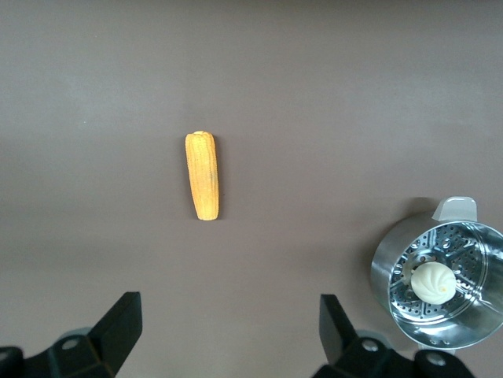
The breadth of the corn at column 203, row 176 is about 2.0 inches.
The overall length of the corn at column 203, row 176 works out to 6.1 inches.
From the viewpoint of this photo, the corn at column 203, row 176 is 20.3 inches away.
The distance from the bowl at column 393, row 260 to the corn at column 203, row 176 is 14.0 inches.
